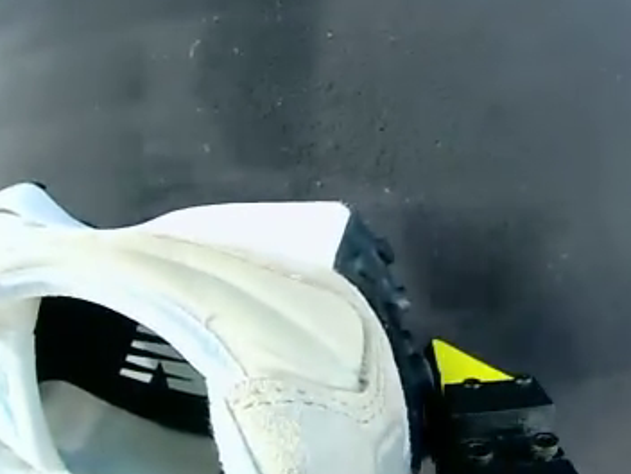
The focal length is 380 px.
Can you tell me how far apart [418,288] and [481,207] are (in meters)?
0.047

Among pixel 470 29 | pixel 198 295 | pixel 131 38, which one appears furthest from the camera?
pixel 131 38

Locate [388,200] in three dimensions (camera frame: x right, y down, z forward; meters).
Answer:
(0.032, -0.016, 0.164)

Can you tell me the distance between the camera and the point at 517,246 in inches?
6.27

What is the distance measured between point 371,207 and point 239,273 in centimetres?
9.3

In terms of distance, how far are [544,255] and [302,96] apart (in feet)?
0.452

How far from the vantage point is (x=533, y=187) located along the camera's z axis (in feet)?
0.510

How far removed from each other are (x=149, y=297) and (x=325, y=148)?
0.110 metres

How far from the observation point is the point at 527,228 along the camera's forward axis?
0.158 meters

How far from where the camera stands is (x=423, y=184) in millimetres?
162

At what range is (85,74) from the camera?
0.178 m

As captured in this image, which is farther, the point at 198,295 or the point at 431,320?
the point at 431,320

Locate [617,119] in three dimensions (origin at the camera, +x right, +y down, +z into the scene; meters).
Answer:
(0.156, -0.060, 0.145)

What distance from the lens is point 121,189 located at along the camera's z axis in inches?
7.07

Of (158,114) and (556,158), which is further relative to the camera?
(158,114)

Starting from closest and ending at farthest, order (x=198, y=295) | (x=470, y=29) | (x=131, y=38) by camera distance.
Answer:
(x=198, y=295) → (x=470, y=29) → (x=131, y=38)

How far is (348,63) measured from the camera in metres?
0.160

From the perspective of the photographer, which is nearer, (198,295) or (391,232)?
(198,295)

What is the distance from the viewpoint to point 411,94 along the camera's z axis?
15.8 centimetres

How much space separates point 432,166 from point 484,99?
4.1cm

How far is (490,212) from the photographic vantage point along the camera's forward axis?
0.159 meters

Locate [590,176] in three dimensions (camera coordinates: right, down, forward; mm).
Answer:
(135, -28, 151)

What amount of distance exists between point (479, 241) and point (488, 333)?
46mm
